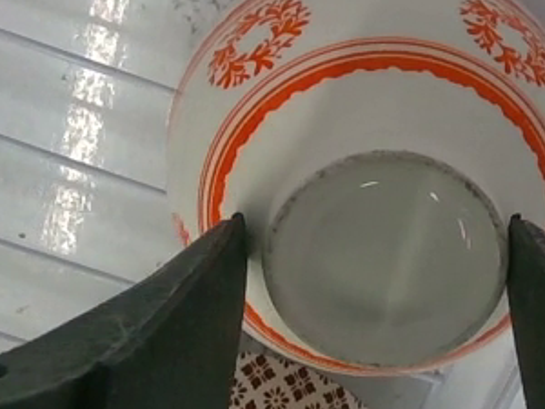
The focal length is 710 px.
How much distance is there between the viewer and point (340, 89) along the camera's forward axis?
134 mm

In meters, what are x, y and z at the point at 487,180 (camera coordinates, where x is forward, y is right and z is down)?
(0.131, 0.041, -0.004)

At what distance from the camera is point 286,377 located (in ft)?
0.688

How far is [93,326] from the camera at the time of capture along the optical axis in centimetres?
9.9

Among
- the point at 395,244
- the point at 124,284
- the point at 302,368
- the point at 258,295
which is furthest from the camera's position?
the point at 124,284

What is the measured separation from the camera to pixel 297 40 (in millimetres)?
145

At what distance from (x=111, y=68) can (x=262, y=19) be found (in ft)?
0.234

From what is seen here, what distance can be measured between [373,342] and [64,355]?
6.6 centimetres

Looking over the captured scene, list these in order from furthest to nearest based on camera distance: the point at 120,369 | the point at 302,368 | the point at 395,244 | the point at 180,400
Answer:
the point at 302,368
the point at 395,244
the point at 180,400
the point at 120,369

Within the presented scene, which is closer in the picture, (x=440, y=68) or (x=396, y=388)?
(x=440, y=68)

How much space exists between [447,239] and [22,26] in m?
0.148

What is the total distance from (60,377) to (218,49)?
0.100m

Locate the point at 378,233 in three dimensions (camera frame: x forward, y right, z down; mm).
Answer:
(130, 20, 5)

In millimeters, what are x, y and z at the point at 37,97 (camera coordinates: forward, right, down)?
(223, -69, -32)

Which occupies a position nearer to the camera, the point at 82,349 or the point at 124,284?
the point at 82,349

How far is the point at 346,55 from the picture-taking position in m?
0.137

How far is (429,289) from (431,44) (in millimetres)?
48

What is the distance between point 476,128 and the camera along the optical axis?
0.132 meters

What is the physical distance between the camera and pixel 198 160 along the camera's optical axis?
158 mm

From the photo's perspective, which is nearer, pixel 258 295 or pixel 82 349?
pixel 82 349

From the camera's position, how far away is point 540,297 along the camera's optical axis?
11.2 cm

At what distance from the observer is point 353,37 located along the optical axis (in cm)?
13.9
